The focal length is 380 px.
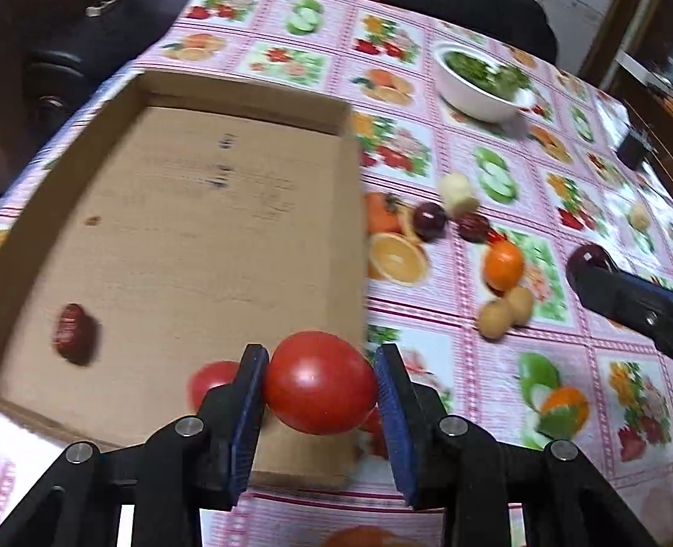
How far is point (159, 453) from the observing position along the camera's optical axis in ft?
0.223

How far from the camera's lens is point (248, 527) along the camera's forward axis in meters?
0.146

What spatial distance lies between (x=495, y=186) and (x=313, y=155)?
0.610ft

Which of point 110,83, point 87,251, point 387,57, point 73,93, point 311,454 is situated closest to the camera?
point 311,454

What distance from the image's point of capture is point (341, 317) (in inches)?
8.18

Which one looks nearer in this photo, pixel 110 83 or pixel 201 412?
pixel 201 412

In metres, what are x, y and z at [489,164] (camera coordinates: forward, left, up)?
(0.370, -0.166, 0.115)

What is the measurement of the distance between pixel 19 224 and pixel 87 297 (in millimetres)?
65

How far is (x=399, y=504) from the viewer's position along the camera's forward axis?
0.168 metres

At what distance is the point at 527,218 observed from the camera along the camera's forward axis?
0.334 metres

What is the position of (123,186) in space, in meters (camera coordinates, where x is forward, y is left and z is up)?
(0.242, 0.157, 0.063)

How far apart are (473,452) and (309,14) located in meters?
0.559

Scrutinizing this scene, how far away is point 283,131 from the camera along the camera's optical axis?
32.0cm

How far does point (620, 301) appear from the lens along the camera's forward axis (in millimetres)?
125

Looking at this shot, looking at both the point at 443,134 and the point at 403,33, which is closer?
the point at 443,134

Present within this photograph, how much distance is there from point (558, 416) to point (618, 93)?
1.601 m

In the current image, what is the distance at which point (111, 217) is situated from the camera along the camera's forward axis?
224 millimetres

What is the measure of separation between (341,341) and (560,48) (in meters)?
1.922

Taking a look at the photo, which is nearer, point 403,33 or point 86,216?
point 86,216

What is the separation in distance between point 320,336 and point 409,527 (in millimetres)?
129

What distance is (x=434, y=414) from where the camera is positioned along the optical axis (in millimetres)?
87

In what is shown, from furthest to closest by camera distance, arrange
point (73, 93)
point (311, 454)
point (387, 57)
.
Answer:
point (73, 93) → point (387, 57) → point (311, 454)

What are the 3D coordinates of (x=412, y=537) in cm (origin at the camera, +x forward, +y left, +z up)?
(15.7, -4.0, -13.6)
